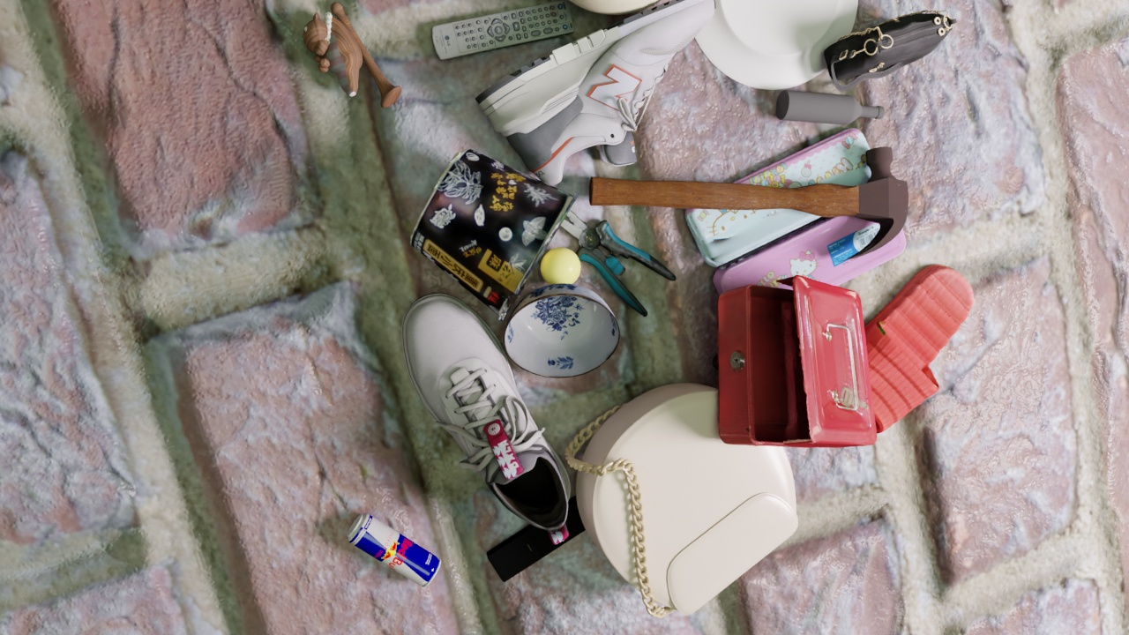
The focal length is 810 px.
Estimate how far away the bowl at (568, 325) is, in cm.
79.3
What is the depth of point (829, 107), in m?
0.821
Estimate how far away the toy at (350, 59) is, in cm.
73.8
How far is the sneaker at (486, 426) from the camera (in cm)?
76.3
